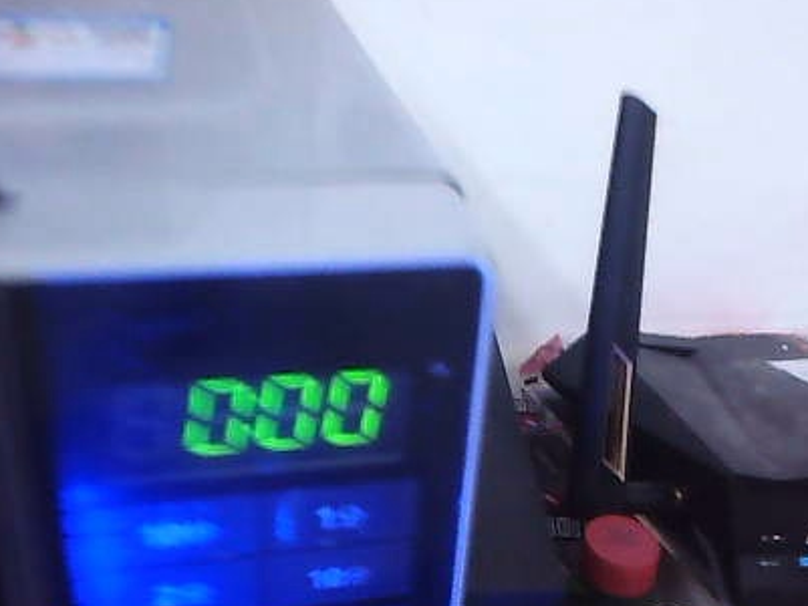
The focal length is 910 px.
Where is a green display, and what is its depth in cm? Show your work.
Location: (295, 409)
Endpoints: (186, 418), (385, 405)
Size in pixels = sqrt((385 - 186)^2 + (418 - 405)^2) = 199 px
Physical size: about 3.3 cm
Distance from the camera = focal length * physical size / size in pixels = 910 * 3.3 / 199 = 15.1 cm
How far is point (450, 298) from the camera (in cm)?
14.9
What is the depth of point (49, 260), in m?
0.13
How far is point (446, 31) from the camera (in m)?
0.54
